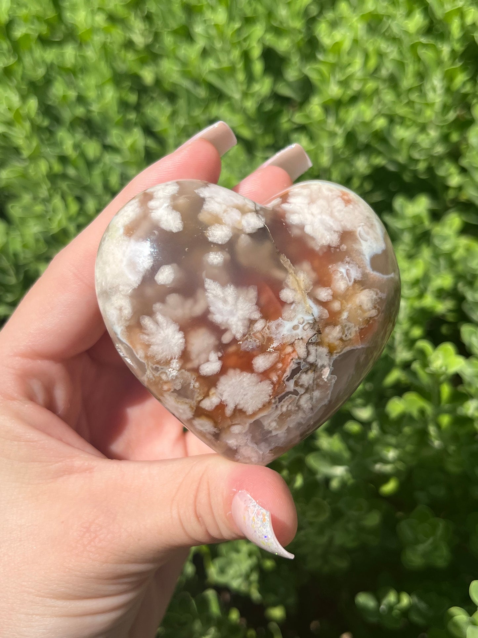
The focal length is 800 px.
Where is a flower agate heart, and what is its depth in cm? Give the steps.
Location: (248, 307)
Edges: (95, 279), (391, 328)
Apparent span = sqrt((391 - 95)**2 + (328 - 279)**2) = 300 px
Physical span ~ 6.9 cm
Distance = focal length * physical span / apparent span = 800 * 6.9 / 300 = 18.4 cm
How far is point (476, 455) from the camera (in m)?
0.217
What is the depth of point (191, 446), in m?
0.246
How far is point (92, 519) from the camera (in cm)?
18.2
